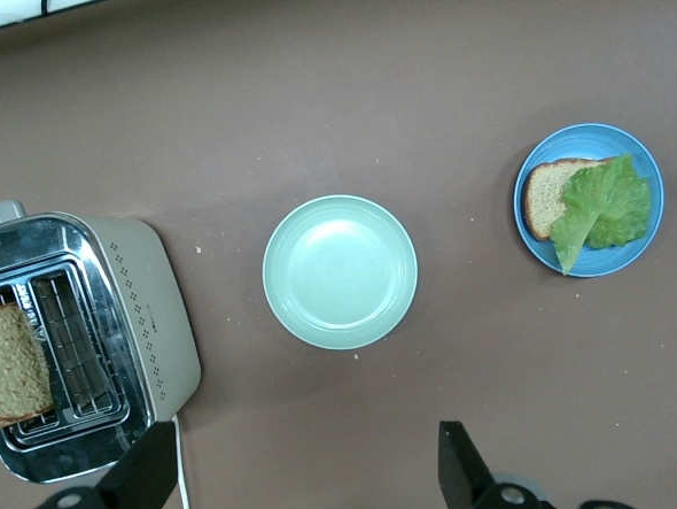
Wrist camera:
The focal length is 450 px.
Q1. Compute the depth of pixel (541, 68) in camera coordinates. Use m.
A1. Around 0.592 m.

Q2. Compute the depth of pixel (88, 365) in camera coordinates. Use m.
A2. 0.421 m from the camera.

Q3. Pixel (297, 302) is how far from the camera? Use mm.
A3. 588 mm, roughly.

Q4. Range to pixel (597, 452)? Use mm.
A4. The depth is 613 mm.

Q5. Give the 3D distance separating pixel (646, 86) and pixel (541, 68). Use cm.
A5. Approximately 14.6 cm.

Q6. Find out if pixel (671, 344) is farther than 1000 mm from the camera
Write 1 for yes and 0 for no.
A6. 0

